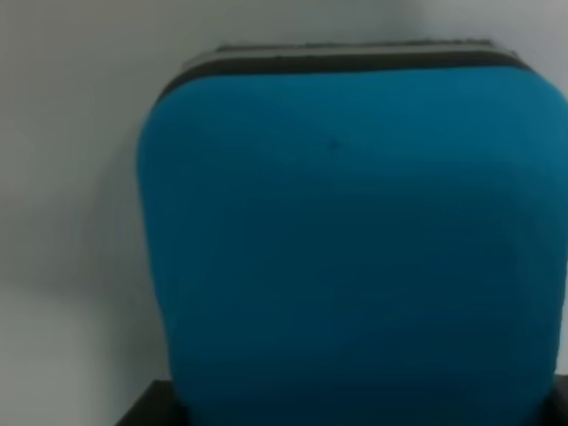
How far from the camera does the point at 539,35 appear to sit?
0.138 m

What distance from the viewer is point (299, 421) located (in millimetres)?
115

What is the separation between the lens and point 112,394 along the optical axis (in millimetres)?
167

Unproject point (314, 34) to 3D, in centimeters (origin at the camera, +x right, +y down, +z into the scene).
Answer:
(0.5, -2.9, 14.1)

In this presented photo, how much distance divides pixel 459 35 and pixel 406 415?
0.064 meters

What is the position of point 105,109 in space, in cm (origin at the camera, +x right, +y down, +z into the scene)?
(-3.0, -1.7, 14.4)

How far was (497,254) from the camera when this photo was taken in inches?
4.15

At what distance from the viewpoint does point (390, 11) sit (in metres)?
0.138

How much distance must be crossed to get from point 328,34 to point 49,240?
6.1 centimetres

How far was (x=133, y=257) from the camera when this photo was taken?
0.507ft

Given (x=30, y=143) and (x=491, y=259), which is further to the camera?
(x=30, y=143)

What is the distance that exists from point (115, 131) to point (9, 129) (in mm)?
18

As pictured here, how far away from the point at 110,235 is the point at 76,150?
0.054 ft

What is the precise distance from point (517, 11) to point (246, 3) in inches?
1.73

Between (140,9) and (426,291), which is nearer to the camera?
(426,291)

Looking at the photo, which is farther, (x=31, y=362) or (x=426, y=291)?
(x=31, y=362)

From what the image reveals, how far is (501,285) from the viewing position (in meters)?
0.107

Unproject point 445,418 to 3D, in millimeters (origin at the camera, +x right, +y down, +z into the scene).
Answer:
(22, 28, 114)

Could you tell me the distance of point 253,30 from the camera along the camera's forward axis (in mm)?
141

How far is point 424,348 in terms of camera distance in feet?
0.363

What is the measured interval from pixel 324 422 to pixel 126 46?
2.70 inches
